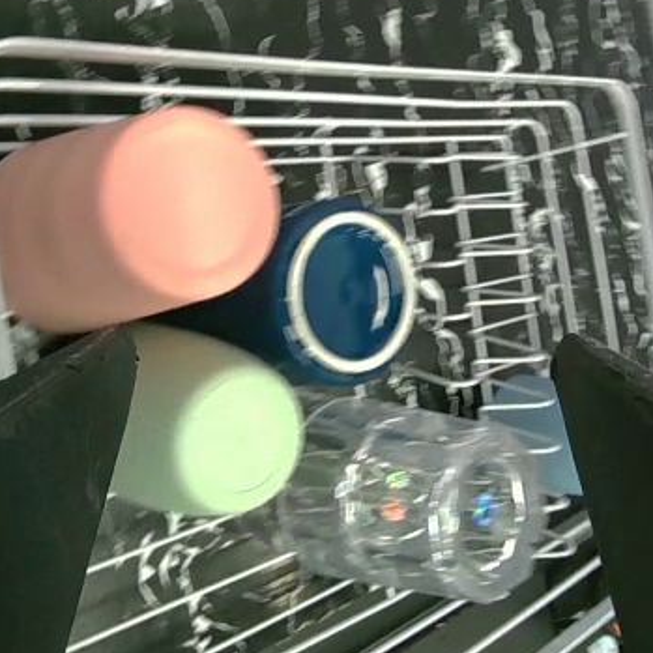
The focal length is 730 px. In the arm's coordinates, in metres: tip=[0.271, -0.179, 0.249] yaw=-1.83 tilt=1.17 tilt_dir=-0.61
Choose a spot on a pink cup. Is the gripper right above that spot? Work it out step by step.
Pink cup: pixel (135, 217)
Going straight down, the gripper lands at: (19, 358)
Gap right in the picture: about -0.012 m (measured parallel to the ground, though from here the point appears right of the landing spot)
Gap up in the picture: about 0.038 m
Picture right, in the arm's axes = (cos(yaw), sin(yaw)) = (cos(-1.83), sin(-1.83)) = (-0.256, -0.967)
Picture up, in the arm's axes = (-sin(yaw), cos(yaw)) = (0.967, -0.256)
Move = gap right * picture right + gap up * picture up = -0.012 * (-0.256, -0.967) + 0.038 * (0.967, -0.256) = (0.040, 0.002) m
Goal = tip + move = (0.271, -0.179) + (0.040, 0.002) = (0.311, -0.177) m
Length of the move = sqrt(0.040^2 + 0.002^2) = 0.040 m
Lined up (within 0.02 m)? 0.040 >= 0.02, so no
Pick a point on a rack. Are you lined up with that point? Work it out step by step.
Rack: pixel (509, 174)
Going straight down, the gripper lands at: (19, 358)
Gap right in the picture: about 0.345 m
Gap up in the picture: about 0.153 m
Picture right, in the arm's axes = (cos(yaw), sin(yaw)) = (cos(-1.83), sin(-1.83)) = (-0.256, -0.967)
Picture up, in the arm's axes = (-sin(yaw), cos(yaw)) = (0.967, -0.256)
Move = gap right * picture right + gap up * picture up = 0.345 * (-0.256, -0.967) + 0.153 * (0.967, -0.256) = (0.060, -0.373) m
Goal = tip + move = (0.271, -0.179) + (0.060, -0.373) = (0.331, -0.552) m
Length of the move = sqrt(0.060^2 + (-0.373)^2) = 0.378 m
Lined up (within 0.02 m)? 0.378 >= 0.02, so no
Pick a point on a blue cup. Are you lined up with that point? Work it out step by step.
Blue cup: pixel (326, 311)
Going straight down, the gripper lands at: (19, 358)
Gap right in the picture: about 0.094 m
Gap up in the picture: about 0.022 m
Picture right, in the arm's axes = (cos(yaw), sin(yaw)) = (cos(-1.83), sin(-1.83)) = (-0.256, -0.967)
Picture up, in the arm's axes = (-sin(yaw), cos(yaw)) = (0.967, -0.256)
Move = gap right * picture right + gap up * picture up = 0.094 * (-0.256, -0.967) + 0.022 * (0.967, -0.256) = (-0.003, -0.097) m
Goal = tip + move = (0.271, -0.179) + (-0.003, -0.097) = (0.268, -0.276) m
Length of the move = sqrt((-0.003)^2 + (-0.097)^2) = 0.097 m
Lined up (within 0.02 m)? 0.097 >= 0.02, so no
